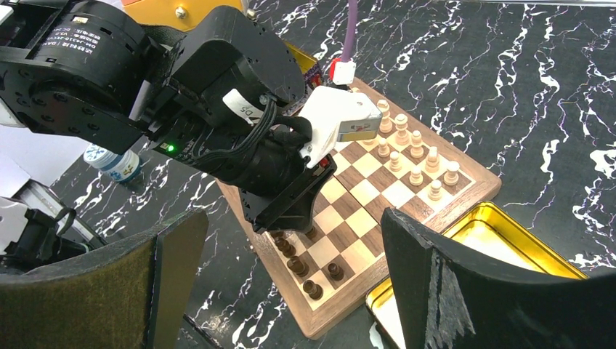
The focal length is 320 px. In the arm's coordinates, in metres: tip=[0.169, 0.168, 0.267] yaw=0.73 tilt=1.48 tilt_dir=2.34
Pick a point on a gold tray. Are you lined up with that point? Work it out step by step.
Gold tray: at (486, 230)
Going straight down, the gripper lands at: (366, 307)
Error right in the picture ≈ 0.139 m
Error up in the picture ≈ 0.079 m
Picture right, in the arm's axes = (cos(yaw), sin(yaw)) = (cos(0.73), sin(0.73)) = (0.745, 0.667)
Picture up, in the arm's axes = (-sin(yaw), cos(yaw)) = (-0.667, 0.745)
Move = error right × picture right + error up × picture up = 0.139 × (0.745, 0.667) + 0.079 × (-0.667, 0.745) = (0.051, 0.152) m
Goal = tip + move = (0.169, 0.168) + (0.051, 0.152) = (0.220, 0.320) m
Length of the move = √(0.051² + 0.152²) = 0.160 m
Lined up (within 0.02 m)? 0.160 ≥ 0.02, so no
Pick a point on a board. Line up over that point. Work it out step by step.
Board: at (365, 189)
Going straight down, the gripper lands at: (366, 307)
Error right in the picture ≈ 0.012 m
Error up in the picture ≈ 0.148 m
Picture right, in the arm's axes = (cos(yaw), sin(yaw)) = (cos(0.73), sin(0.73)) = (0.745, 0.667)
Picture up, in the arm's axes = (-sin(yaw), cos(yaw)) = (-0.667, 0.745)
Move = error right × picture right + error up × picture up = 0.012 × (0.745, 0.667) + 0.148 × (-0.667, 0.745) = (-0.090, 0.118) m
Goal = tip + move = (0.169, 0.168) + (-0.090, 0.118) = (0.079, 0.286) m
Length of the move = √((-0.090)² + 0.118²) = 0.148 m
Lined up to begin with (within 0.02 m)? 0.148 ≥ 0.02, so no
